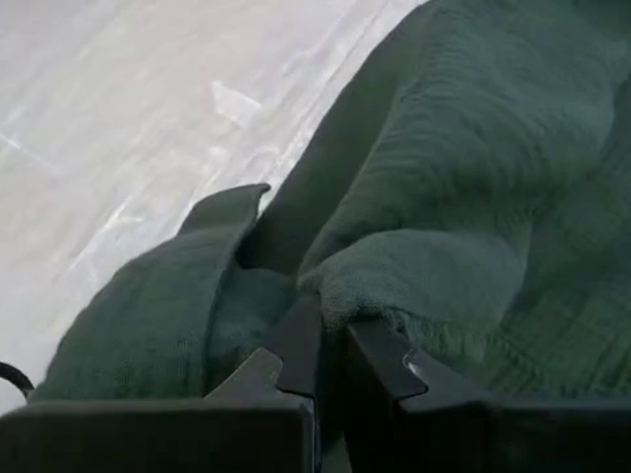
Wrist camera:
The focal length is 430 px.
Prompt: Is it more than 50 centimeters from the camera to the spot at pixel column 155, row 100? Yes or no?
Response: no

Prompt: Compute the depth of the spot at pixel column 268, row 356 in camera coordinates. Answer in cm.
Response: 7.1 centimeters

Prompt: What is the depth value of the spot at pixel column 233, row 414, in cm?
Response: 3.5 centimeters

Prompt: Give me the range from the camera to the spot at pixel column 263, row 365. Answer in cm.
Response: 6.7 centimeters

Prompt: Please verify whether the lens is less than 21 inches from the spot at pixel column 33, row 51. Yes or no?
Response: yes

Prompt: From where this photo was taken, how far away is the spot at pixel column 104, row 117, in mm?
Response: 232 millimeters

